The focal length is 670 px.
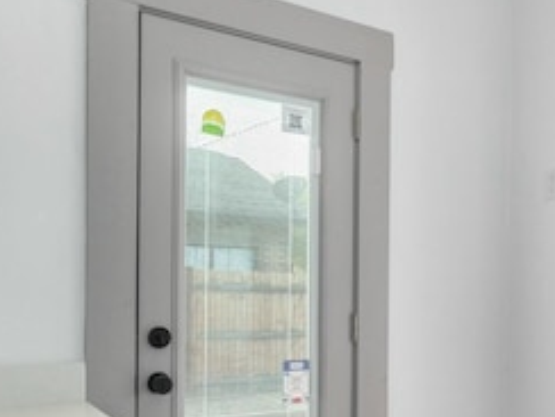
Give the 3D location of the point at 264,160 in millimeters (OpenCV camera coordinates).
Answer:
(-26, -153, 2373)

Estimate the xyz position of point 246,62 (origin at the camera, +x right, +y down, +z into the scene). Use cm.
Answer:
(-8, -47, 236)

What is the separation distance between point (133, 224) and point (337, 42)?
983 mm

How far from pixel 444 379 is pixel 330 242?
29.9 inches

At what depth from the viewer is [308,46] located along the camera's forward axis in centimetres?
244

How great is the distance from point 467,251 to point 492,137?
1.70 ft

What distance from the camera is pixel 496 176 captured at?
2.82m

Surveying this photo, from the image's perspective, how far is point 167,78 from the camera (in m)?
2.23

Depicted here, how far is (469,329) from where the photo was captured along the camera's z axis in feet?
8.75

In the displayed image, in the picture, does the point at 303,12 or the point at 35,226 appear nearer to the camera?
the point at 35,226

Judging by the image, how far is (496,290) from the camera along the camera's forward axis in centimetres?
276

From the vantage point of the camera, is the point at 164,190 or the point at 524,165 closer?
the point at 164,190

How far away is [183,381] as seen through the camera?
2.17m

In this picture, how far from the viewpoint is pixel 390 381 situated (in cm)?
247

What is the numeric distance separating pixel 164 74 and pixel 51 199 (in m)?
0.51

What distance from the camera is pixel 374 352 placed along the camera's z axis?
242 centimetres

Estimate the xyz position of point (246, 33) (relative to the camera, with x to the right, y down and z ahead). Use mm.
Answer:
(-79, -563, 2354)

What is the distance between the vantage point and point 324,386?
2351 millimetres

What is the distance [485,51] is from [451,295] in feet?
3.46

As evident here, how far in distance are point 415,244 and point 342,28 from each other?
839mm
